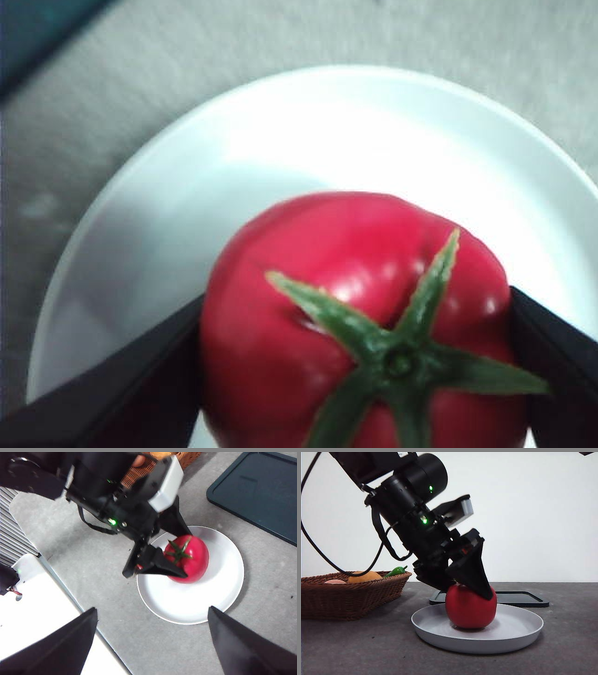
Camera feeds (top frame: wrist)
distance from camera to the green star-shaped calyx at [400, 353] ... 9.4 centimetres.
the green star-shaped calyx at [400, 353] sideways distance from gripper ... Right: 0.6 centimetres.
